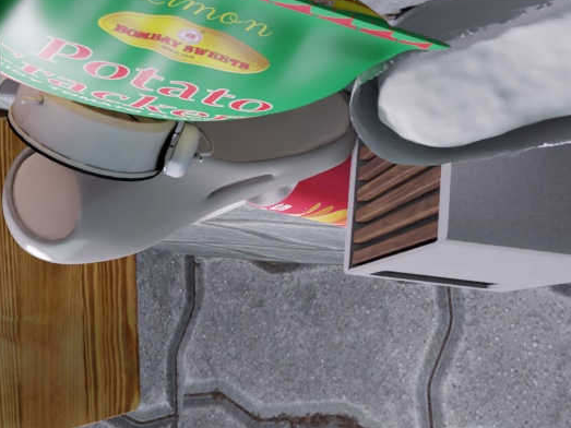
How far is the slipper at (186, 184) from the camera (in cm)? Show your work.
Opposite edges: (3, 213), (352, 153)
True span parallel to the image plane ≈ 23.7 cm
Span in pixels = √((352 − 3)² + (213 − 153)²) = 354 px
Focal length ≈ 1000 px
Distance = focal length × true span ÷ span in pixels = 1000 × 23.7 ÷ 354 = 66.9 cm
